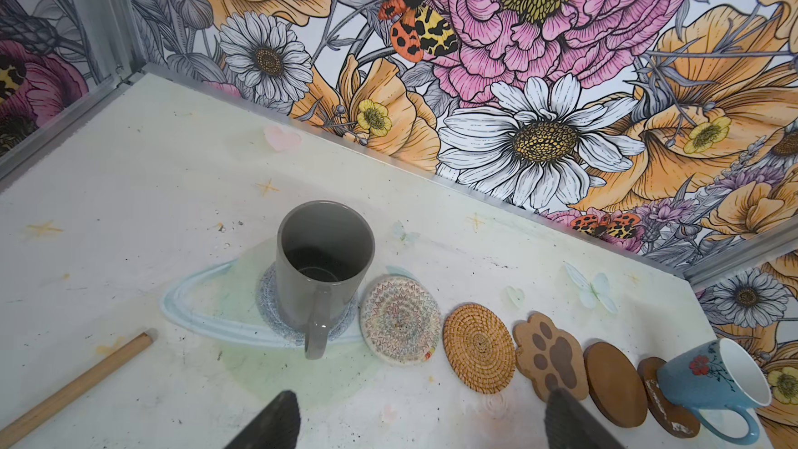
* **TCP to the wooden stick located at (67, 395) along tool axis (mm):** 97
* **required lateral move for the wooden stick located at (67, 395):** left
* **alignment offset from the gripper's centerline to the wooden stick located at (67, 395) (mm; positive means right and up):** [-267, -117]
